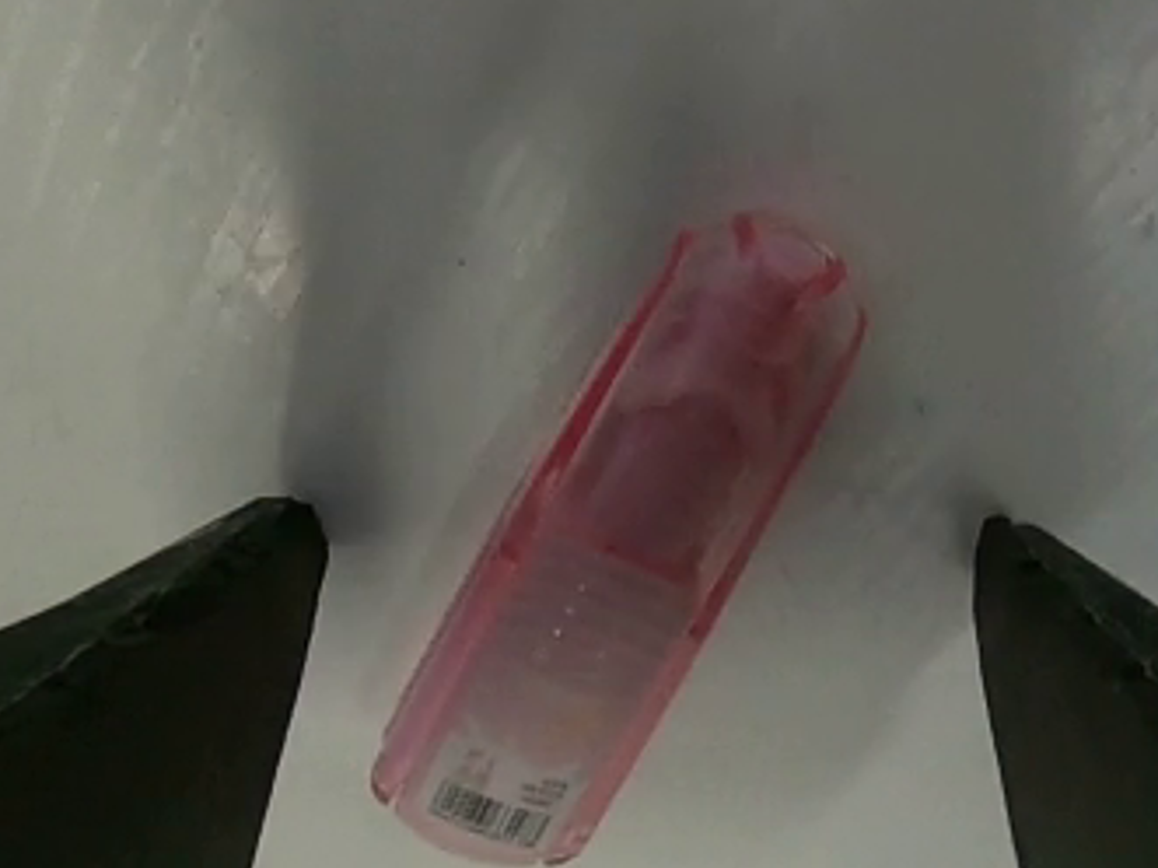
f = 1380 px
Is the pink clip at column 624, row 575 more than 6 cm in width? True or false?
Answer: False
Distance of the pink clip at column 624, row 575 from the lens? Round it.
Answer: 14 cm
